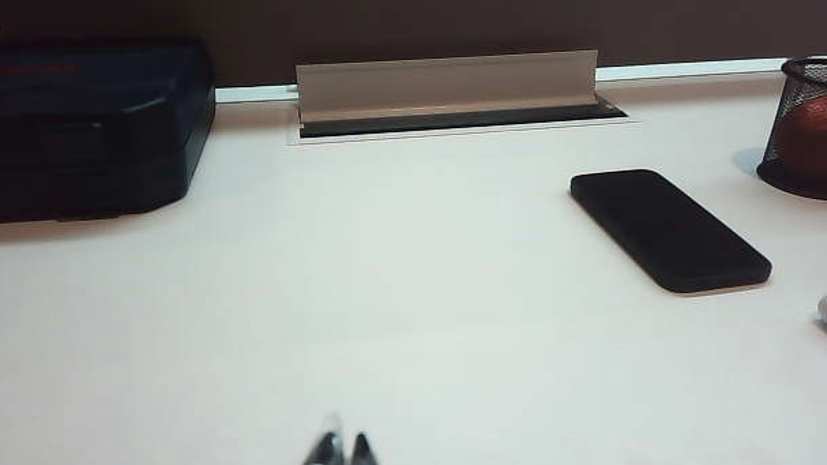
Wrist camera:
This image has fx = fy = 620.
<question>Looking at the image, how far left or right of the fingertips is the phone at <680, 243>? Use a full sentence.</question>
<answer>Measured left/right from the fingertips, the phone at <680, 243> sits 20.2 cm to the right.</answer>
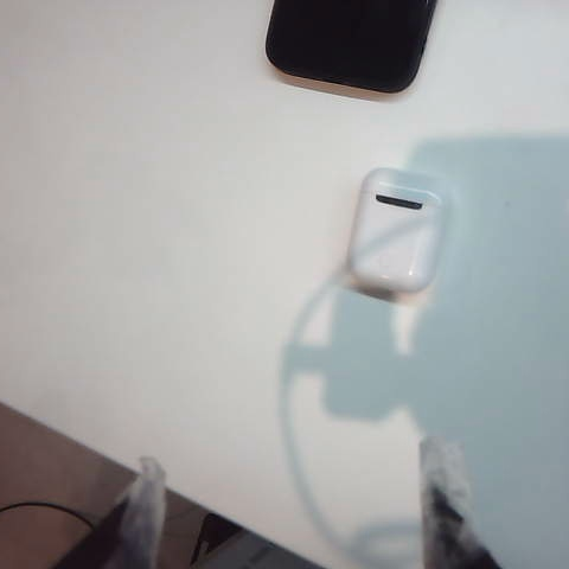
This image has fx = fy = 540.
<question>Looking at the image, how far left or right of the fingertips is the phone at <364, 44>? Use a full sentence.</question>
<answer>Measured left/right from the fingertips, the phone at <364, 44> sits 1.7 cm to the right.</answer>
